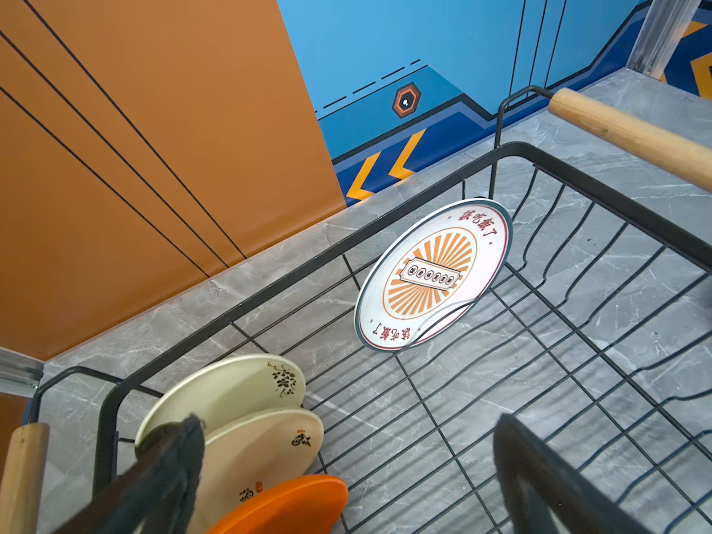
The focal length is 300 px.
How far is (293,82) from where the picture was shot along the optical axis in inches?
14.58

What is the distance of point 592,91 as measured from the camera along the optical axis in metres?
0.521

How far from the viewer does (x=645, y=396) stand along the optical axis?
288mm

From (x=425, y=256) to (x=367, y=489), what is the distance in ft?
0.735

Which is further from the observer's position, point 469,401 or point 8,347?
point 8,347

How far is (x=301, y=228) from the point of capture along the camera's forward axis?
536 mm

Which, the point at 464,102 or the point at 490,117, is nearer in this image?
the point at 464,102

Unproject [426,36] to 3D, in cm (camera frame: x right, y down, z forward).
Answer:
(9.2, -28.5, 39.5)

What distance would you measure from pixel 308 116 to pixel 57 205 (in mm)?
330

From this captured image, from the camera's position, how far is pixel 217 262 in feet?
1.702

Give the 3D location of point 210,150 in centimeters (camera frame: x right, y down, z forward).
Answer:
(-19.2, -14.4, 38.8)

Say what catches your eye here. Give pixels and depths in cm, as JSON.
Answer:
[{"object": "plain orange plate", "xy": [293, 504], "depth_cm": 22.1}, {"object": "orange sunburst", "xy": [432, 273], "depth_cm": 30.2}]

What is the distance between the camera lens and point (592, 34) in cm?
49.3

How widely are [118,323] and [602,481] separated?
2.266 ft

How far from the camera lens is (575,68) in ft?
1.729

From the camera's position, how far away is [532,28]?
17.53 inches

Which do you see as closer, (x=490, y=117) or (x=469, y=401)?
(x=469, y=401)

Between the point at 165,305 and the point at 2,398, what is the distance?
290mm
